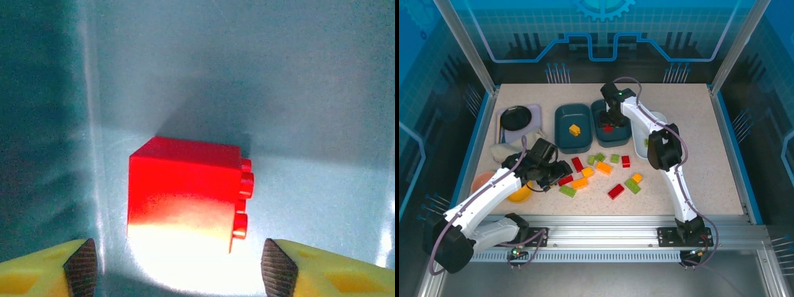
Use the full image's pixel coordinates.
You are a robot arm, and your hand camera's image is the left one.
Up or down from the gripper's aim in the wrist cam: how far to the red brick seen at column 185, row 202 in metres? No need to be exact. Answer in a sentence. In the gripper frame, the red brick seen at column 185, row 202's up/down displacement from the approach line is 0.01 m up.
Give me the depth of the red brick seen at column 185, row 202. [metres] No need to be exact. Answer in a sentence. From where the picture was taken, the red brick seen at column 185, row 202 is about 0.10 m away.
